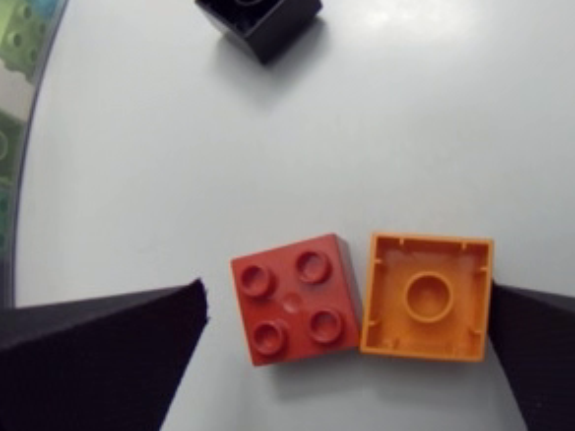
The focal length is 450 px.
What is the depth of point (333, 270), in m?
0.118
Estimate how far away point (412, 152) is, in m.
0.141
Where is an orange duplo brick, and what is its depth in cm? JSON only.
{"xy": [430, 272], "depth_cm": 11.1}
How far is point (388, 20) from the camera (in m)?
0.155
